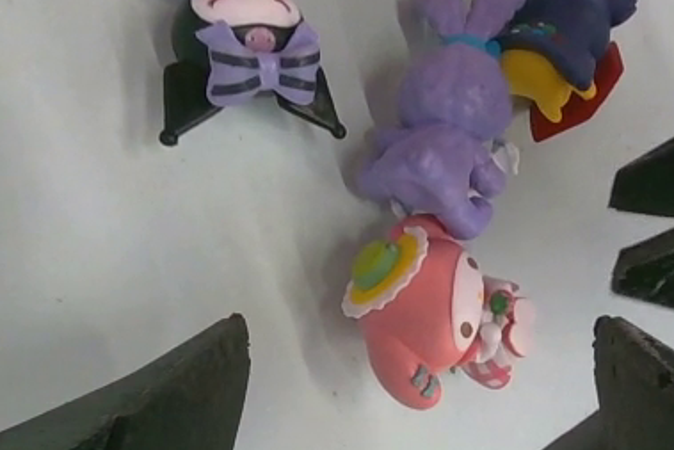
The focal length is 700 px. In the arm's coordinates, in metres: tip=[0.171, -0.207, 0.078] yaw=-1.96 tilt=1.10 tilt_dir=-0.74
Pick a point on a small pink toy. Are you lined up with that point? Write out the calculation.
Small pink toy: at (433, 317)
Going straight down, the gripper lands at: (286, 335)
Offset right in the picture ≈ 0.029 m
Offset up in the picture ≈ 0.004 m
Picture right, in the arm's axes = (cos(yaw), sin(yaw)) = (cos(-1.96), sin(-1.96)) = (-0.379, -0.925)
Picture up, in the arm's axes = (-sin(yaw), cos(yaw)) = (0.925, -0.379)
Move = offset right × picture right + offset up × picture up = 0.029 × (-0.379, -0.925) + 0.004 × (0.925, -0.379) = (-0.007, -0.028) m
New position = tip + move = (0.171, -0.207) + (-0.007, -0.028) = (0.164, -0.235) m
Length of the move = √((-0.007)² + (-0.028)²) = 0.029 m
Lined up (within 0.02 m)? 0.029 ≥ 0.02, so no
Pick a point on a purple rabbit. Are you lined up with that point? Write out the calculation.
Purple rabbit: at (433, 166)
Going straight down, the gripper lands at: (286, 335)
Offset right in the picture ≈ 0.028 m
Offset up in the picture ≈ 0.047 m
Picture right, in the arm's axes = (cos(yaw), sin(yaw)) = (cos(-1.96), sin(-1.96)) = (-0.379, -0.925)
Picture up, in the arm's axes = (-sin(yaw), cos(yaw)) = (0.925, -0.379)
Move = offset right × picture right + offset up × picture up = 0.028 × (-0.379, -0.925) + 0.047 × (0.925, -0.379) = (0.033, -0.044) m
New position = tip + move = (0.171, -0.207) + (0.033, -0.044) = (0.204, -0.251) m
Length of the move = √(0.033² + (-0.044)²) = 0.055 m
Lined up (within 0.02 m)? 0.055 ≥ 0.02, so no
